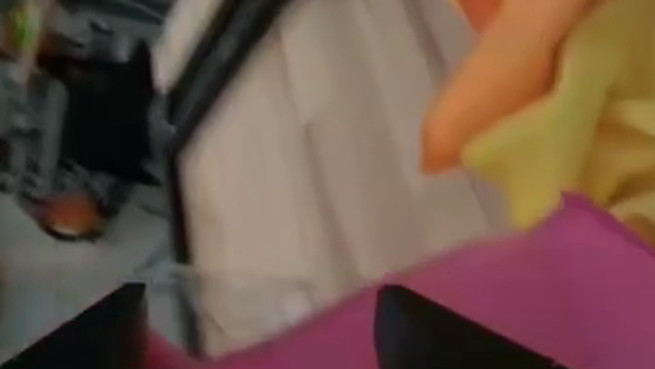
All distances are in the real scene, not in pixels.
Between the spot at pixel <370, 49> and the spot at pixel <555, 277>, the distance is 0.27 m.
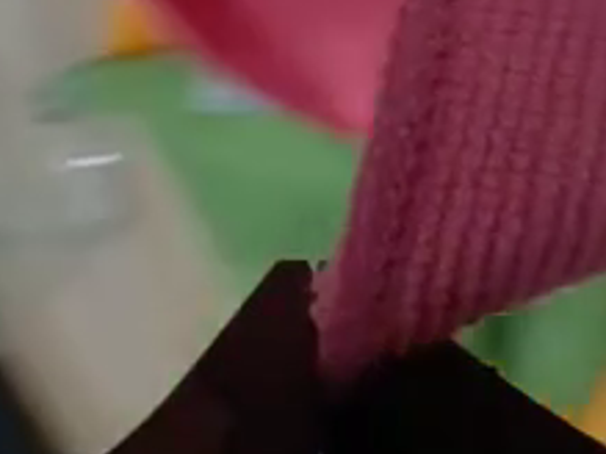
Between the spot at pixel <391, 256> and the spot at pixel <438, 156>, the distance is 0.01 m.
